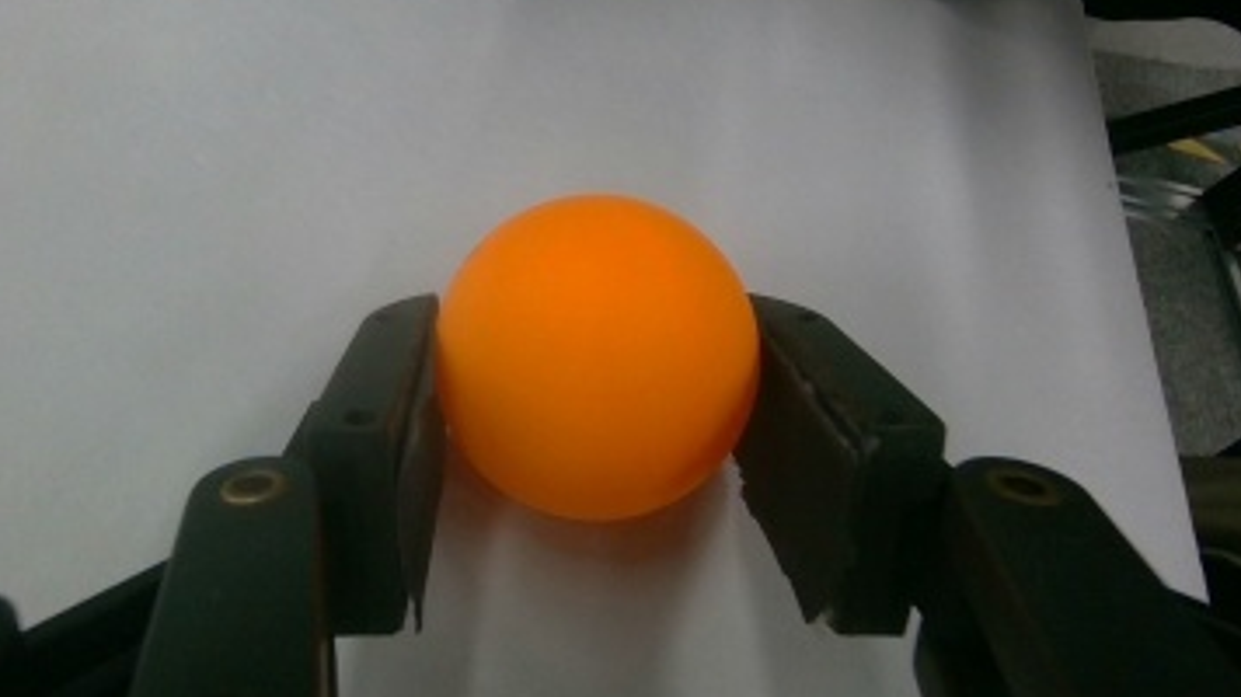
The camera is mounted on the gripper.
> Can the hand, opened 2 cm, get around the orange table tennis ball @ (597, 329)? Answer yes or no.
No.
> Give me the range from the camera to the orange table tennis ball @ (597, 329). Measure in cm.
Approximately 7.0 cm.
